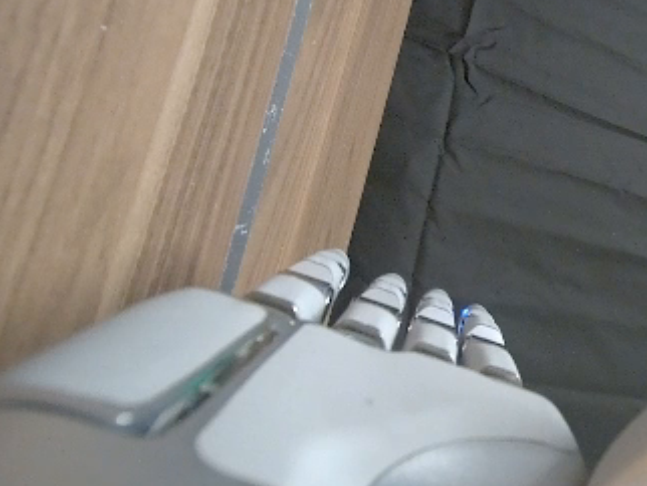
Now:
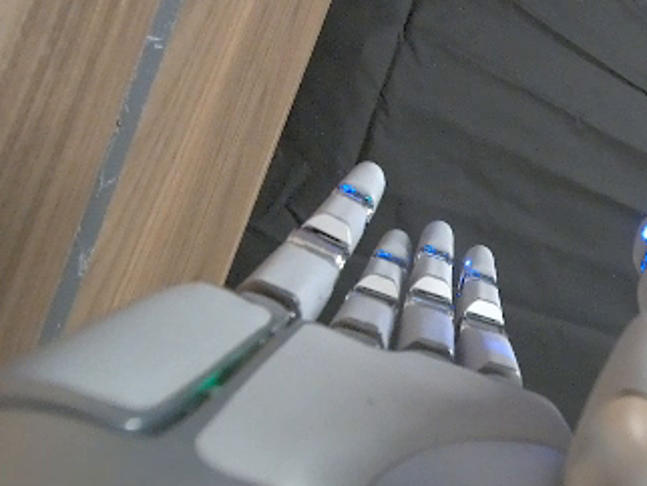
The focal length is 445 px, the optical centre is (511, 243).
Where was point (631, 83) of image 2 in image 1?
out of view
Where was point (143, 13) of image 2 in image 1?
[232, 209]
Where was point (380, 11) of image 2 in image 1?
[420, 129]
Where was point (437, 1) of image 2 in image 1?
[470, 109]
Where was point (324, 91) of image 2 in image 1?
[376, 213]
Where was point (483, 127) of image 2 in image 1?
[529, 217]
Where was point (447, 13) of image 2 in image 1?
[481, 118]
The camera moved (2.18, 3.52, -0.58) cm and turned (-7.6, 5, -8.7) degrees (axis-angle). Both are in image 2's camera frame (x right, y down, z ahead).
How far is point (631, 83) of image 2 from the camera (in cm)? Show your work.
Same point in image 1: out of view, so can't triangulate
Estimated depth ≈ 71.5 cm
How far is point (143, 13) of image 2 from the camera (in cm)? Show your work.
Same point in image 1: (232, 209)
Lens distortion: small, but non-square pixels can throw off triangulation
Estimated depth ≈ 21.6 cm
